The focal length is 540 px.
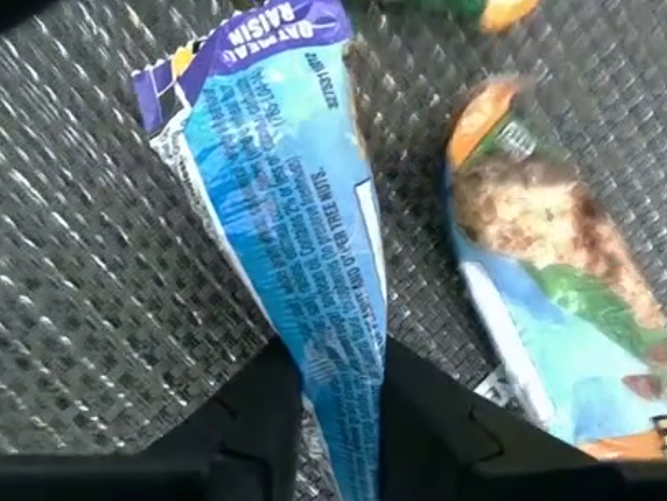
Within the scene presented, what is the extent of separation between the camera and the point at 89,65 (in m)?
0.093

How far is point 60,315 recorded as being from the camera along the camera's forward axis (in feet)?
0.307

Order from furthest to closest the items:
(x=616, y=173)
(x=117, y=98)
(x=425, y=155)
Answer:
1. (x=616, y=173)
2. (x=425, y=155)
3. (x=117, y=98)

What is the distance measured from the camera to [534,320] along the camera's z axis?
0.408 feet

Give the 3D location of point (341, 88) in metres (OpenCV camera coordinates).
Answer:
(0.001, -0.023, 0.078)

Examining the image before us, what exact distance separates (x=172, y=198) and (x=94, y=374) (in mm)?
36

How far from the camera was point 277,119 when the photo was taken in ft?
0.247

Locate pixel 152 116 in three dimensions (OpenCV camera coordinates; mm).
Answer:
(-34, -25, 97)

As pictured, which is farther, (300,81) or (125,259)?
(125,259)

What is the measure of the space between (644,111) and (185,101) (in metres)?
0.123

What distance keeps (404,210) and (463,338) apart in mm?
33

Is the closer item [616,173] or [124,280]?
[124,280]

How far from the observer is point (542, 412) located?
0.408 feet

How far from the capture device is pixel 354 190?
80 millimetres

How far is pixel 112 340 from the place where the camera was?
97 millimetres

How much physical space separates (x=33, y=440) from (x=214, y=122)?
0.068 metres

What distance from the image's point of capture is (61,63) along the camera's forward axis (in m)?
0.091
